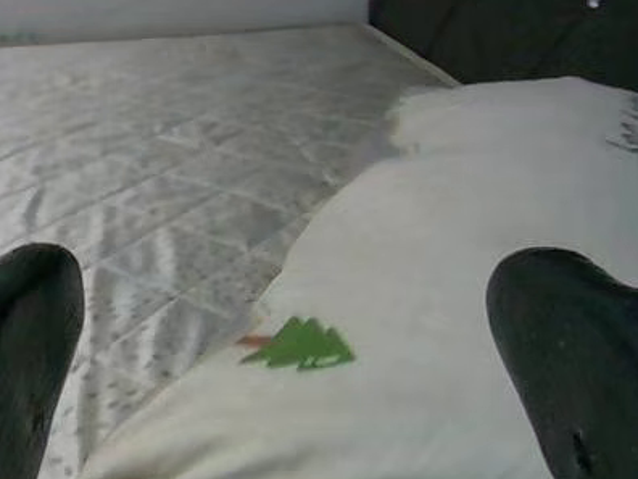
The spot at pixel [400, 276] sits 326 millimetres from the camera.
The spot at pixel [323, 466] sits 249 millimetres from the camera.
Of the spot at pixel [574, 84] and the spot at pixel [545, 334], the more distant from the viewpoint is the spot at pixel [574, 84].
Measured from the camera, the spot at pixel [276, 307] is 335 millimetres away.
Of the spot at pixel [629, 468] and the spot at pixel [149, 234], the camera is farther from the spot at pixel [149, 234].
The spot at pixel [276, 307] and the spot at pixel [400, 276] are 64 millimetres apart.
